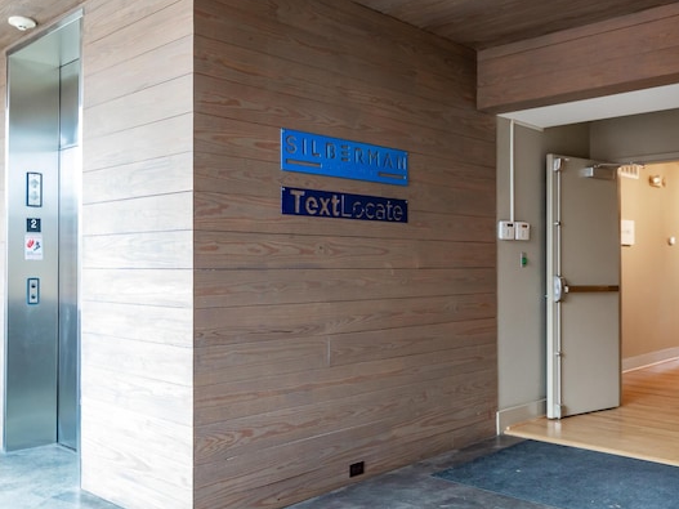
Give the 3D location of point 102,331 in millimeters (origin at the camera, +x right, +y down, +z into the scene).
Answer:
(-1283, 418, 3849)

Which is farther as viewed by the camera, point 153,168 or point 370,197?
point 370,197

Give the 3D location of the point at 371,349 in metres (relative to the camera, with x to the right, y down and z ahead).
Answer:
(0.19, 0.56, 4.17)

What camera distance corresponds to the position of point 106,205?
3.83m

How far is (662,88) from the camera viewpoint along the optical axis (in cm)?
445

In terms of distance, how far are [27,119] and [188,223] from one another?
7.69 feet

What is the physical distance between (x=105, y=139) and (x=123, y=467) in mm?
1736

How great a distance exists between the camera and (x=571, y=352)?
18.5ft

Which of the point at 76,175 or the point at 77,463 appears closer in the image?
the point at 77,463

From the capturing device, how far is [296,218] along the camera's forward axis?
3.74m

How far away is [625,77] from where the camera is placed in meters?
4.32

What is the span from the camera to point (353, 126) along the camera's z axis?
4083 millimetres

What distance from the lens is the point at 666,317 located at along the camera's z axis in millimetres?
8973

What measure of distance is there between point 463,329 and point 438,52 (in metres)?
1.87

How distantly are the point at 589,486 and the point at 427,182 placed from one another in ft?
6.68

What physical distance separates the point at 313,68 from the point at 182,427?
1988 mm

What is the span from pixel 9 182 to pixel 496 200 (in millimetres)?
3420

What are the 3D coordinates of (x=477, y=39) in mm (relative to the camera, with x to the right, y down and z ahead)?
(928, -1448, 4767)

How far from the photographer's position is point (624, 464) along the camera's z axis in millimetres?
4417

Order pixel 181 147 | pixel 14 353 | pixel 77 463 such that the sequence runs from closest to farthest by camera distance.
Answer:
pixel 181 147
pixel 77 463
pixel 14 353

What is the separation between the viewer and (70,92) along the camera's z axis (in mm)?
4984

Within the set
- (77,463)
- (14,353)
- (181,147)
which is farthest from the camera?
(14,353)

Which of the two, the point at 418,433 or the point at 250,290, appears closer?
the point at 250,290
